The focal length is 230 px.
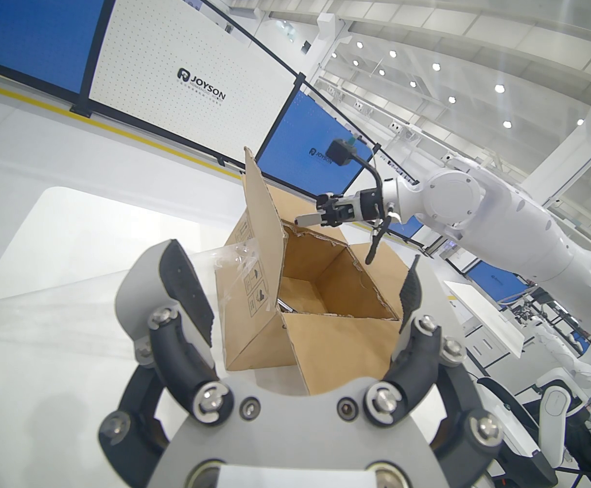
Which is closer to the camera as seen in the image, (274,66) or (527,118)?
(274,66)

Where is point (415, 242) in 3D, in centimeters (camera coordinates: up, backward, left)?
(4.2, -477.3, -250.1)

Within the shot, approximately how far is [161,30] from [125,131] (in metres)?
0.790

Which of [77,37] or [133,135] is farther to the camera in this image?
[133,135]

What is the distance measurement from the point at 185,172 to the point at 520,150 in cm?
688.9

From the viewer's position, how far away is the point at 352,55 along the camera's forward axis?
6.440 m

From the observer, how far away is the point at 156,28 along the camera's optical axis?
152.8 centimetres

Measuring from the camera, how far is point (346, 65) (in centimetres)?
652.8

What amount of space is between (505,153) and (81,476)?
746.4cm

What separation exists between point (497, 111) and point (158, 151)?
7.128 metres

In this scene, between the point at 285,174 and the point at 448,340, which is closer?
the point at 448,340

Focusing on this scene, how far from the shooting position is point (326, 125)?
8.280ft

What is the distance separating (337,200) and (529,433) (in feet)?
6.882

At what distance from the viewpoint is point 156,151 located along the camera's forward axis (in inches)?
75.51

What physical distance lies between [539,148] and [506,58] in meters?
2.044

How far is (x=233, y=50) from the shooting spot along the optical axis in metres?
1.781

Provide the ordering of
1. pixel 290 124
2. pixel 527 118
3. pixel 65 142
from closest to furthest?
pixel 65 142, pixel 290 124, pixel 527 118

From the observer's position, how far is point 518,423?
51.53 inches

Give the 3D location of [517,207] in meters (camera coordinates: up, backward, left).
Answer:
(0.048, -0.284, -0.290)

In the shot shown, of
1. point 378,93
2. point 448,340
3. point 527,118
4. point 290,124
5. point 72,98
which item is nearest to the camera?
point 448,340

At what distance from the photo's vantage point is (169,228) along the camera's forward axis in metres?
0.513

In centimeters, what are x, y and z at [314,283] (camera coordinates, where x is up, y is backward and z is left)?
(-11.2, -66.4, -5.6)

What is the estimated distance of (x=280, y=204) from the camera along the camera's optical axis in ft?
1.741
